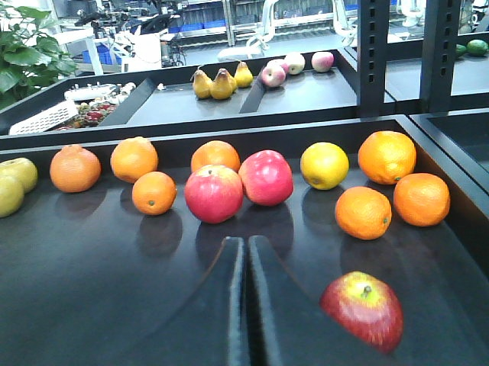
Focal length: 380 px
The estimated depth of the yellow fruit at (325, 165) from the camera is 638 mm.
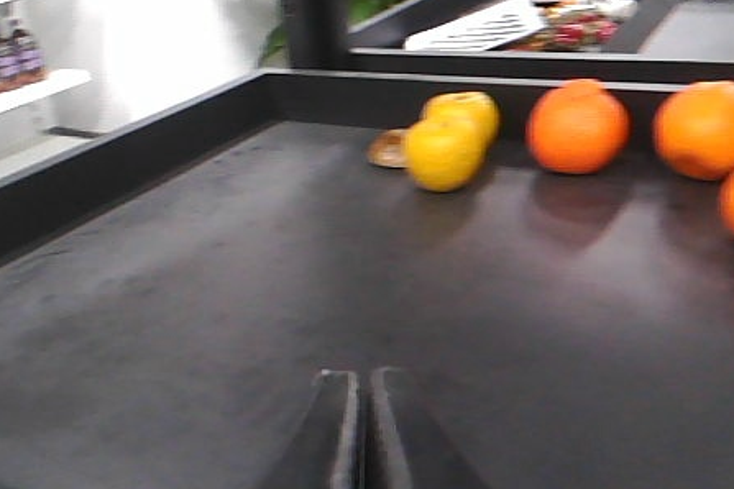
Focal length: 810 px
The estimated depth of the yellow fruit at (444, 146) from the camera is 838 mm.
